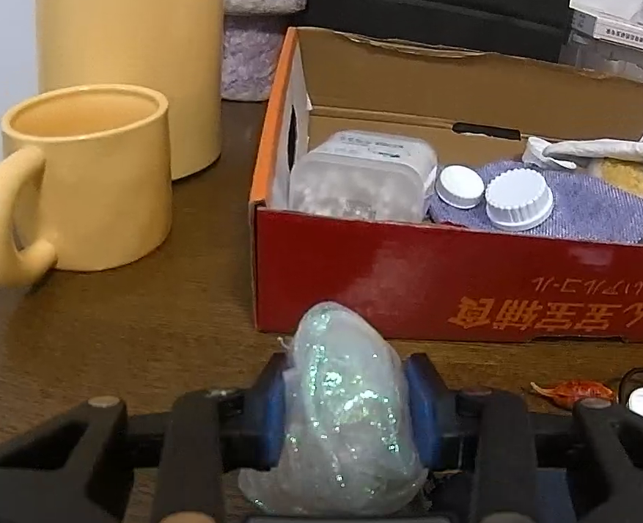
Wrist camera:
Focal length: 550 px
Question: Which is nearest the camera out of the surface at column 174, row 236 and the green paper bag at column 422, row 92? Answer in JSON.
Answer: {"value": null}

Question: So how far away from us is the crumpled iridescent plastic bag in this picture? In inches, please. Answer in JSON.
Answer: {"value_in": 4.8}

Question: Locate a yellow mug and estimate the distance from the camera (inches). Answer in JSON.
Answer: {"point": [93, 179], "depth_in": 9.7}

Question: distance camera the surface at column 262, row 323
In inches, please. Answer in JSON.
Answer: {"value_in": 9.6}

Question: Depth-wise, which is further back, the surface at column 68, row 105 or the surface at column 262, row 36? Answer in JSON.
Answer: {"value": "surface at column 262, row 36"}

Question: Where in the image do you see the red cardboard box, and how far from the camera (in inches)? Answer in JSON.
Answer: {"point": [533, 304], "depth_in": 9.1}

